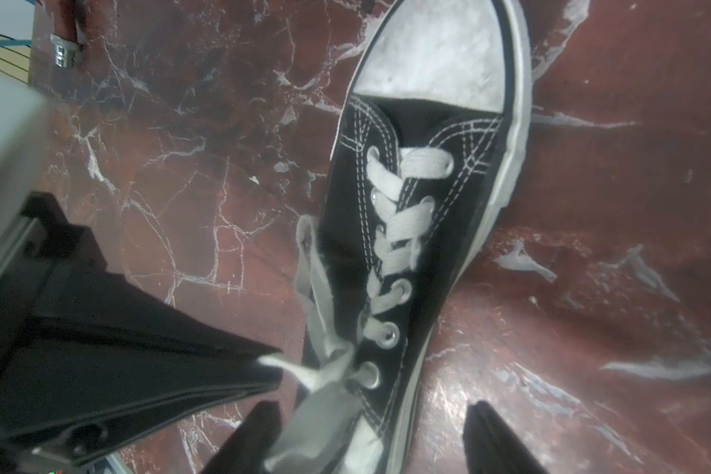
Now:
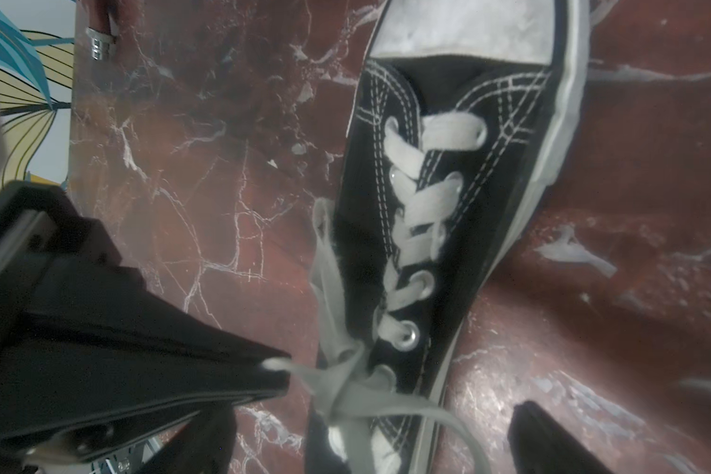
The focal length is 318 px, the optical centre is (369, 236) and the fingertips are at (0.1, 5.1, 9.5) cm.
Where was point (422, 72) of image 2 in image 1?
[400, 111]
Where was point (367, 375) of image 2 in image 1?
[354, 371]
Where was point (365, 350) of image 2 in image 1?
[353, 349]
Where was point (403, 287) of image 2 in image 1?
[385, 293]
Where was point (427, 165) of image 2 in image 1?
[405, 190]
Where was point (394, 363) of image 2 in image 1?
[378, 360]
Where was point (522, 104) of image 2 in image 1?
[481, 142]
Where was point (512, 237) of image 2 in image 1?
[474, 250]
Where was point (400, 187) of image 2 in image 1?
[381, 207]
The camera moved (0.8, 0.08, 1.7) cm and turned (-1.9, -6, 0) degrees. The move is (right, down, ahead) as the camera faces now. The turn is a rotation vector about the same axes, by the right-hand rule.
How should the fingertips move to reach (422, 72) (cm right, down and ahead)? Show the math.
Same point in image 1: (400, 111)
Lens distortion: small
Without the rotation = (400, 111) rotated by (1.9, 6, 0) degrees = (435, 97)
Shift in y = 97 - 72 = 25 px
Pixels from centre = 97 - 236 = -139 px
Depth = (focal length × move down - pixels from centre × move ahead) / shift = (318 × 0.08 - (-139) × 1.7) / 25 = (25.44 - (-236.3)) / 25 = 261.74 / 25 = 10.5 cm
Right of the camera ≈ 1.8 cm
Down from the camera ≈ -5.0 cm
Offset = (right, down, depth) - fingertips = (1.8, -5.0, 10.5) - (0.1, 5.1, 9.5) = (1.7, -10.1, 1.0) cm
Would the fingertips close on that exact spot? no
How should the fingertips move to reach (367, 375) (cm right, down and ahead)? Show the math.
Same point in image 1: (354, 371)
Lens distortion: small
Without the rotation = (354, 371) rotated by (1.9, 6, 0) degrees = (387, 359)
Shift in x = 387 - 367 = 20 px
Pixels from centre = 387 - 369 = 18 px
Depth = (focal length × move right - pixels from centre × move ahead) / shift = (318 × 0.8 - 18 × 1.7) / 20 = (254.4 - 30.6) / 20 = 223.8 / 20 = 11.2 cm
Right of the camera ≈ -0.1 cm
Down from the camera ≈ 4.6 cm
Offset = (right, down, depth) - fingertips = (-0.1, 4.6, 11.2) - (0.1, 5.1, 9.5) = (-0.2, -0.5, 1.7) cm
Would the fingertips close on that exact spot? no
